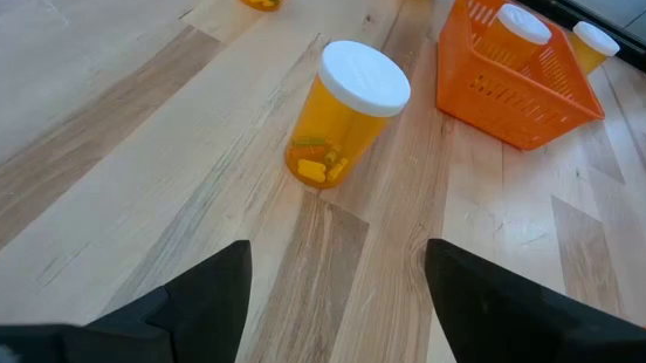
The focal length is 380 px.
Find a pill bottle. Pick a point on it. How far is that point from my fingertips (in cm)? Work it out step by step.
Where the fingertips would meet: at (343, 257), depth ≈ 11.0 cm
Pill bottle: at (358, 95), depth ≈ 16.0 cm
Ahead = object depth - fingertip depth = 16.0 - 11.0 = 5.0 cm
Right of the fingertips ≈ 1.1 cm
Down from the fingertips ≈ -6.0 cm
Total distance = sqrt(ahead^2 + right^2 + down^2) = sqrt(5.0^2 + 1.1^2 + (-6.0)^2) = 7.9 cm
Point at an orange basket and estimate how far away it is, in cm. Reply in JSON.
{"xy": [530, 104], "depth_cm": 28.2}
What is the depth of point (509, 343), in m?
0.068
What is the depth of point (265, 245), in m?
0.180
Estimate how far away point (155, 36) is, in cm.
24.0
